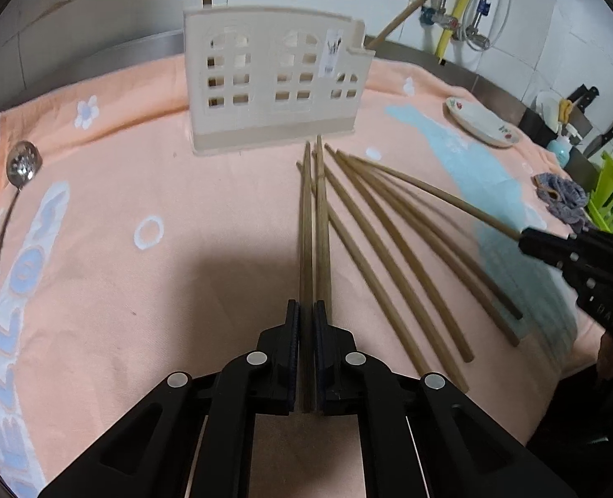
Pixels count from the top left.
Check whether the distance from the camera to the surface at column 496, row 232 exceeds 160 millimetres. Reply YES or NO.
YES
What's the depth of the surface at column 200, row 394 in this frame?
Roughly 6.5 centimetres
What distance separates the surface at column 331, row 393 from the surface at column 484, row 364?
Roughly 13.6 centimetres
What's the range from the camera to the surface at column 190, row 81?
Roughly 16.4 centimetres
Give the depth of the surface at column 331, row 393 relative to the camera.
Roughly 6.8 centimetres
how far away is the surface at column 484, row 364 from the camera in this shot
Roughly 13.2 centimetres
